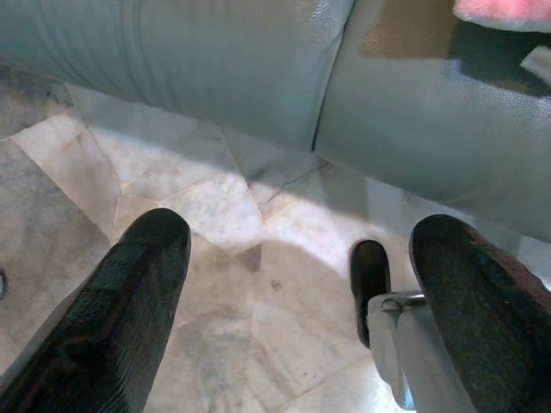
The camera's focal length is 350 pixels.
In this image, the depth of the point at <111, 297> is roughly 6.2 cm.
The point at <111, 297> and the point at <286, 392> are 68.8 cm apart.
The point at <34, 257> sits 75.4 cm from the camera.
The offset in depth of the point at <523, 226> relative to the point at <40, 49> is -4.8 cm.
